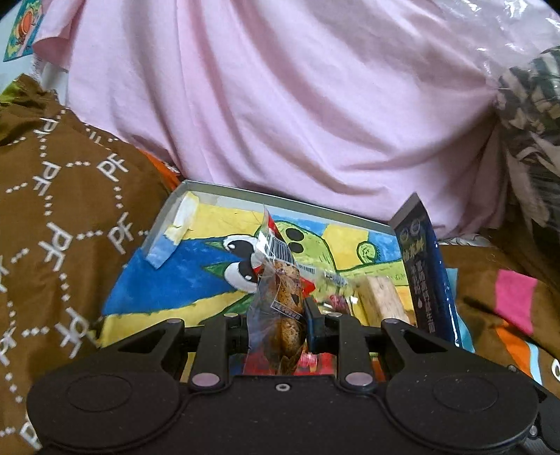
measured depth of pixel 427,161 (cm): 39.1
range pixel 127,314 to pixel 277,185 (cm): 25.1
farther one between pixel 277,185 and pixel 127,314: pixel 277,185
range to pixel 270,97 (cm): 31.3
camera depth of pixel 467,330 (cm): 26.7
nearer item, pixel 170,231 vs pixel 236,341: pixel 236,341
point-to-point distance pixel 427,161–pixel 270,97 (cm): 28.4
